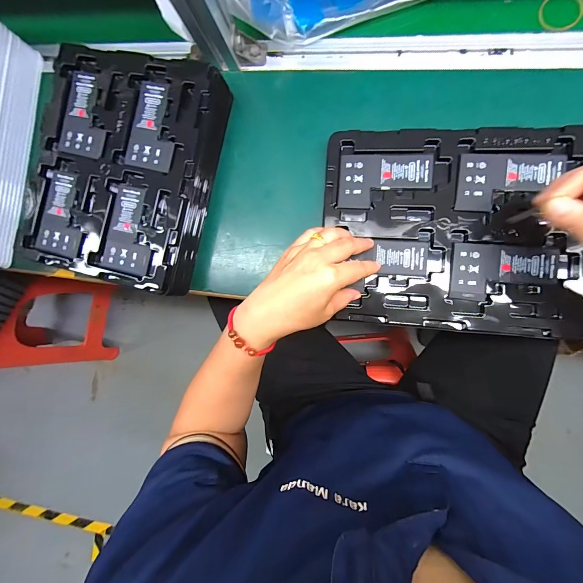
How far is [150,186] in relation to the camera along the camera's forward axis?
0.359m

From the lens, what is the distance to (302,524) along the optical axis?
8.38 inches

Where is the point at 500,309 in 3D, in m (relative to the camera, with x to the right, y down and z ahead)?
(0.223, 0.019, 0.311)

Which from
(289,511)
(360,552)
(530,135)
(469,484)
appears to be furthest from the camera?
(530,135)

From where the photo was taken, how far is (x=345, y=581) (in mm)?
158

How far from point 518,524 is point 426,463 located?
71 millimetres

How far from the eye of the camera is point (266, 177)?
38.7 centimetres

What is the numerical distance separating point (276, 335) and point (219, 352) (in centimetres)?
7.5

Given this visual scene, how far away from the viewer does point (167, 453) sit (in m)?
0.309

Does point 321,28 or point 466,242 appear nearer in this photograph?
point 466,242

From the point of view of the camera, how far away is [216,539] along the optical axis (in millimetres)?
194

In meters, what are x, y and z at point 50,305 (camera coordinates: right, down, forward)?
(-1.032, 0.056, 1.307)

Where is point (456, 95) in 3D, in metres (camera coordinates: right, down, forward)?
(0.199, -0.236, 0.350)

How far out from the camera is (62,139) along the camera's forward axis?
38.4 centimetres

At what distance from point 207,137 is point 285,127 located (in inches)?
3.98

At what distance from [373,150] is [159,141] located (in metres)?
0.256

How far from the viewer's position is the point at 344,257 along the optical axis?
0.959ft

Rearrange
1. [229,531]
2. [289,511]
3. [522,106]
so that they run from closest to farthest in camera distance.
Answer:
[229,531] < [289,511] < [522,106]

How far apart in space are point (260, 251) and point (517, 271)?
0.294m

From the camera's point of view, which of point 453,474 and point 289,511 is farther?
point 453,474

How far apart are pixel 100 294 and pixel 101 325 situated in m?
0.137

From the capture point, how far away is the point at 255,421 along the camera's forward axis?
519 mm

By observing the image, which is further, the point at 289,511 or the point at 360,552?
the point at 289,511
